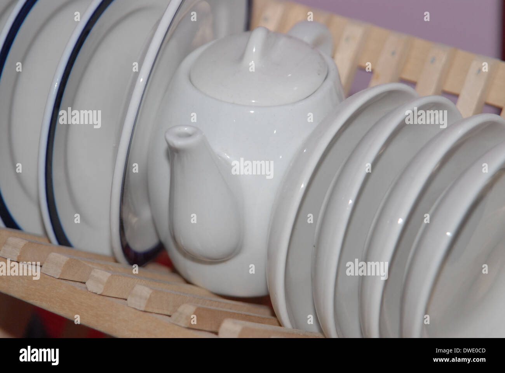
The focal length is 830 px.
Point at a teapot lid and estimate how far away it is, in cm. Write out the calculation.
Position in the image: (259, 69)
Opposite edges: (191, 70), (327, 68)
Size in pixels = √((327 - 191)² + (70 - 68)²) = 136 px
Real size ≈ 7.3 cm
Distance = focal length × real size / size in pixels = 830 × 7.3 / 136 = 44.6 cm
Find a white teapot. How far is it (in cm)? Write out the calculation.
Position in the image: (235, 149)
Opposite edges: (188, 280), (277, 33)
Size in pixels = √((277 - 188)² + (280 - 33)²) = 263 px
Real size ≈ 13.7 cm
Distance = focal length × real size / size in pixels = 830 × 13.7 / 263 = 43.2 cm
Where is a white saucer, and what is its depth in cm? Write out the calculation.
Position in the image: (311, 196)
Opposite edges: (275, 311), (362, 91)
Size in pixels = √((362 - 275)² + (311 - 91)²) = 237 px
Real size ≈ 12.3 cm
Distance = focal length × real size / size in pixels = 830 × 12.3 / 237 = 43.1 cm
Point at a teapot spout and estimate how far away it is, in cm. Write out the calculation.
Position in the image: (201, 197)
Opposite edges: (183, 125), (216, 260)
Size in pixels = √((216 - 183)² + (260 - 125)²) = 139 px
Real size ≈ 6.9 cm
Distance = focal length × real size / size in pixels = 830 × 6.9 / 139 = 41.2 cm
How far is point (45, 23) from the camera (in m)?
0.498
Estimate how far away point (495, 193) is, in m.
0.425
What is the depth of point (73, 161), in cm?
49.2
